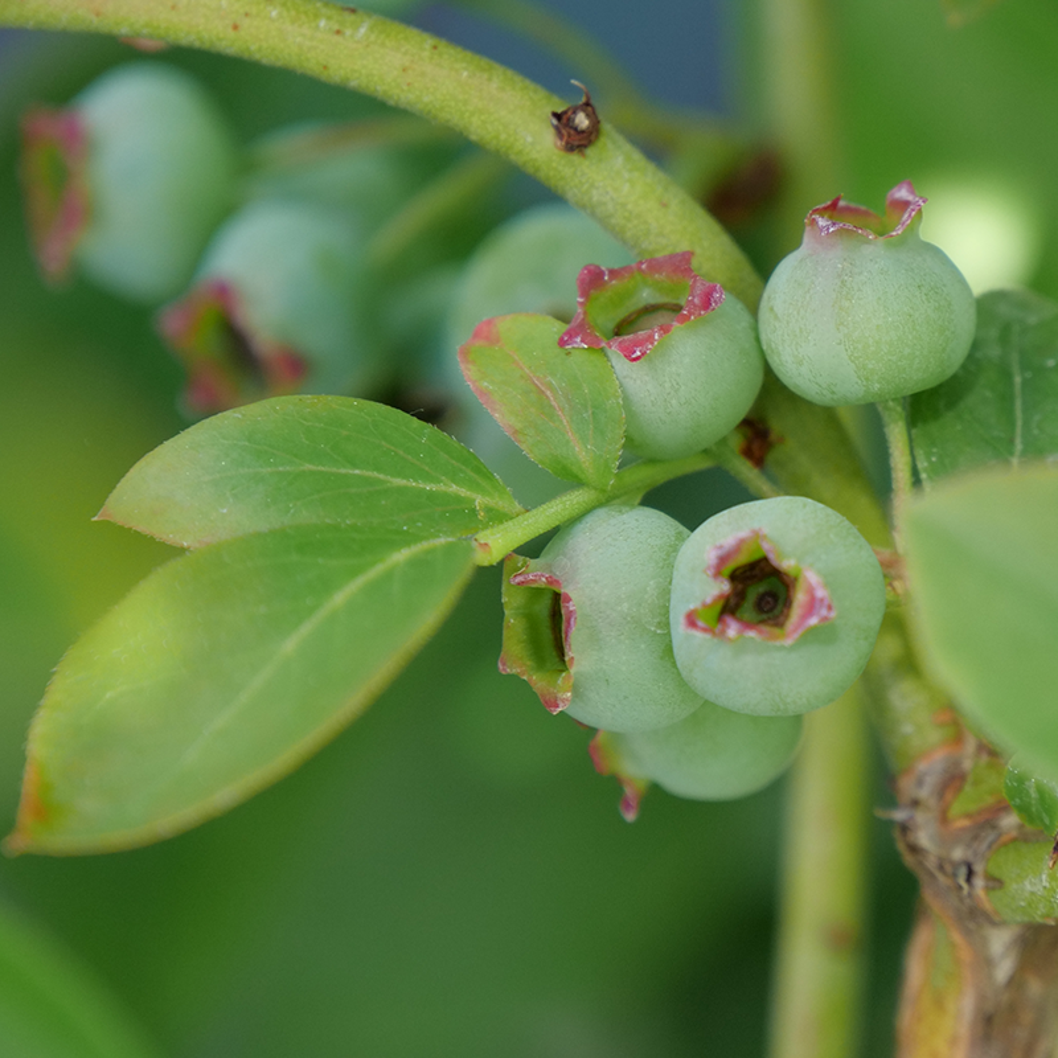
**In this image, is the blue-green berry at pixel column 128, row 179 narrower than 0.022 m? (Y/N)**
Y.

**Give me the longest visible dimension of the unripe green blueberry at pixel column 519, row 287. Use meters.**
0.012 m.

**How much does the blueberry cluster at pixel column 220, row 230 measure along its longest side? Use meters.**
0.023 m.

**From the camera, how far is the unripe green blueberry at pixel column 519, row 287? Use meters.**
0.084 m.

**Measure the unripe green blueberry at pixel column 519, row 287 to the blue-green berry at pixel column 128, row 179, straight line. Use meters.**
0.025 m.

